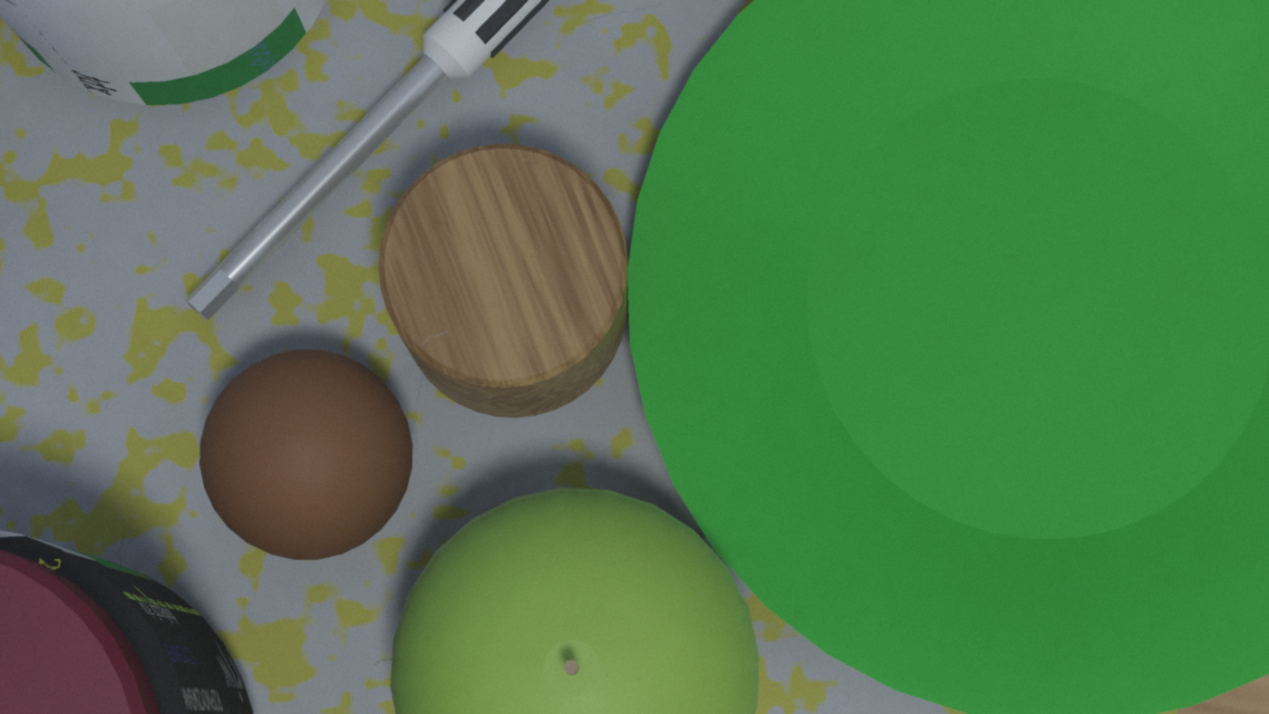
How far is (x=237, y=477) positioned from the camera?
0.432 metres

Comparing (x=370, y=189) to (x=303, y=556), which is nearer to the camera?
(x=303, y=556)

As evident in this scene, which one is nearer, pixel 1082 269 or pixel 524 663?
pixel 524 663

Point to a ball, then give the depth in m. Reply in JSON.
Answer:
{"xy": [305, 454], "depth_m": 0.429}

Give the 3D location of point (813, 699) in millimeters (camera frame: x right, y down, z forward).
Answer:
(37, 72, 464)

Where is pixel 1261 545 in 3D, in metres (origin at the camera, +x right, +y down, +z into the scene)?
(0.130, 0.039, 0.458)

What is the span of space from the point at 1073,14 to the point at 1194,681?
0.472ft

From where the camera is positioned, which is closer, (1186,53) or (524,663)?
(524,663)

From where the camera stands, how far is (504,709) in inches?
15.74

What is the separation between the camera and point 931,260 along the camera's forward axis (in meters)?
0.475

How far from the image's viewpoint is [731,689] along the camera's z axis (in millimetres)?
412

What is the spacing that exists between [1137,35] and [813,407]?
0.351 feet

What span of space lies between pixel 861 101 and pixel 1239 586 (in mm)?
129

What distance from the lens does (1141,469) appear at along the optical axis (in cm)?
46.8

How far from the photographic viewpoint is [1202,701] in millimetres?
447

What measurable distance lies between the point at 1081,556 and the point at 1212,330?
57 millimetres

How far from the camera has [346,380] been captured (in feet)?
1.438

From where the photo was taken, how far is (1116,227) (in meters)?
0.476
